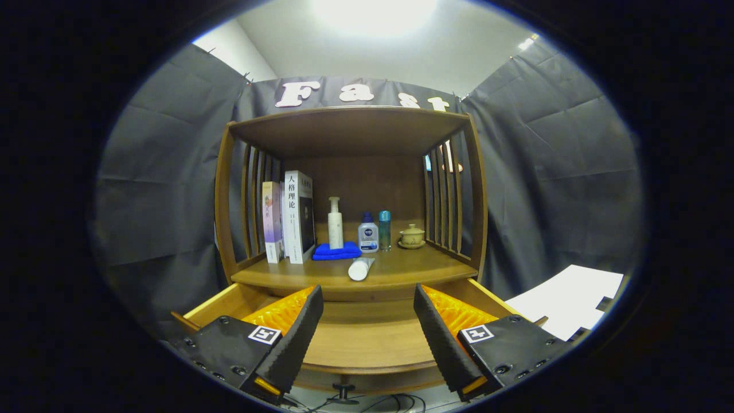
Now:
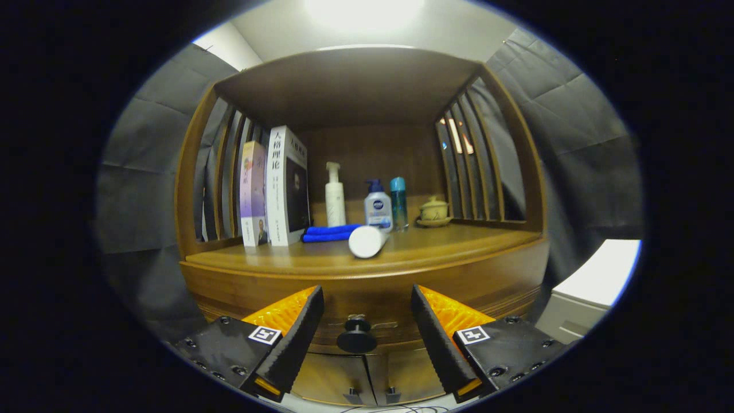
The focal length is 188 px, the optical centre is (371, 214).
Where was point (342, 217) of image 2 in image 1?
[340, 239]
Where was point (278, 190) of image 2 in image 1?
[294, 224]
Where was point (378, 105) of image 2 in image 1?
[374, 145]
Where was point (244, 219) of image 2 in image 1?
[268, 243]
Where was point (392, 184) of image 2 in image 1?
[380, 215]
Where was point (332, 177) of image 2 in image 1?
[333, 208]
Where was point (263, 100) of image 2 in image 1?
[275, 139]
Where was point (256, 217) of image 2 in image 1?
[277, 241]
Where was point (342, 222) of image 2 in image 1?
[340, 244]
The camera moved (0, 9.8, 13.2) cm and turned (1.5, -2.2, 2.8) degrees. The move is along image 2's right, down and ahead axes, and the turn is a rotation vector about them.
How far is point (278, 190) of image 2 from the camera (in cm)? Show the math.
In image 1: (294, 224)
Lens distortion: too large to triangulate
Depth ≈ 31.0 cm
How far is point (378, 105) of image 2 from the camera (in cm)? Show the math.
In image 1: (374, 145)
Lens distortion: too large to triangulate
Depth ≈ 41.5 cm
